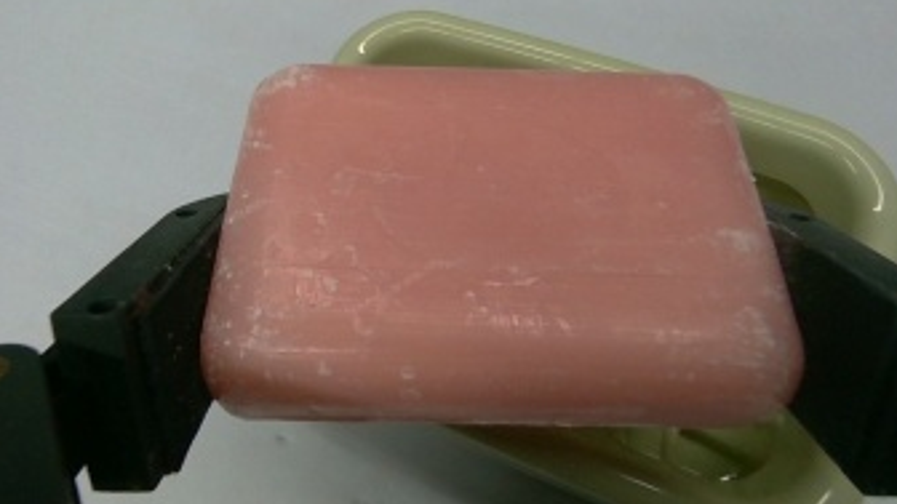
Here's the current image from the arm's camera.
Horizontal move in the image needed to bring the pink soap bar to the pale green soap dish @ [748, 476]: right.
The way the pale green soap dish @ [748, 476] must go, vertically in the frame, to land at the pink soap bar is up.
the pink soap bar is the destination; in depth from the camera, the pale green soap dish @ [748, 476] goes closer
